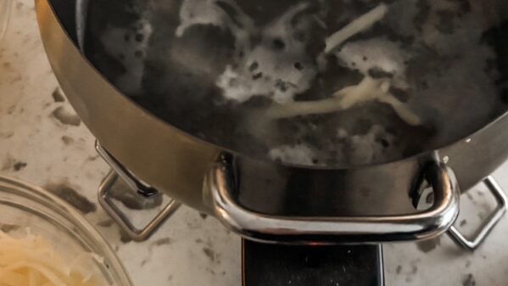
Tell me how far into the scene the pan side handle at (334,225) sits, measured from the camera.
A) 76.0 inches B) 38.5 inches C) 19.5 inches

C)

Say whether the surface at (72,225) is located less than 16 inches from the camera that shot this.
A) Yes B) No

B)

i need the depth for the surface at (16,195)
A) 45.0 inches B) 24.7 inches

B)

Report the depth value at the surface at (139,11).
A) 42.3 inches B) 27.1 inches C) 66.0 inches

B)

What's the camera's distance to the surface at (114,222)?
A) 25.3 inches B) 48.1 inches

A)

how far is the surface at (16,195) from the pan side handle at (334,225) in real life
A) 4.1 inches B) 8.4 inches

B)

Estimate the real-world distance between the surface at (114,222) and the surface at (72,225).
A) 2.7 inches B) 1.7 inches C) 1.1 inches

C)

